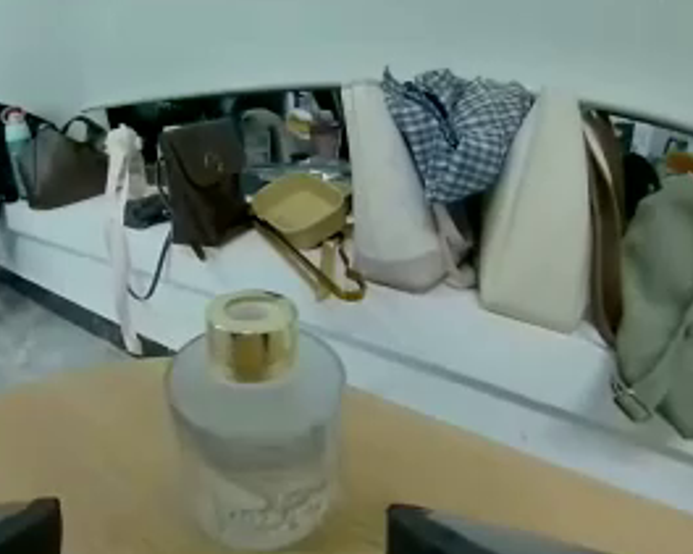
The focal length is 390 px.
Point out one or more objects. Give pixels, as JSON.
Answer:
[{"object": "container", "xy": [261, 429]}]

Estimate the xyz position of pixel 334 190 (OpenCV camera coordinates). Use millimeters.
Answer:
(-16, -142, 658)

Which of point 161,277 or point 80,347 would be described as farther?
point 80,347

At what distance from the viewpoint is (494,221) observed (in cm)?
46.5

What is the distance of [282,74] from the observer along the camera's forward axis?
2.222ft

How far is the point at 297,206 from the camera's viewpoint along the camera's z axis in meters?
0.700

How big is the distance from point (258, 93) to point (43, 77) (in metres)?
0.817

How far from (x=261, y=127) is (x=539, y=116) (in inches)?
40.08

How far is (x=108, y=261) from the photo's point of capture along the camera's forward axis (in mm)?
780

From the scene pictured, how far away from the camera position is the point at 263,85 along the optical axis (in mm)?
699

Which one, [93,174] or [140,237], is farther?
[93,174]

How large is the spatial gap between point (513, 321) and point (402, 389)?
0.182 meters

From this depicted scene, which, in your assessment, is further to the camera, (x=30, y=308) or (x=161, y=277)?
(x=30, y=308)

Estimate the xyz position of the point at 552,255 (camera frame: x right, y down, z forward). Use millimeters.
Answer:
(221, -23, 432)

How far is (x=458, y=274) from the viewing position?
1.709 ft

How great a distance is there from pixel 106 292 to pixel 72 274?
0.167m

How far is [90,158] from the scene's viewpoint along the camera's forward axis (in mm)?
923

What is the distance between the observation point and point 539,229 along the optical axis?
430 millimetres
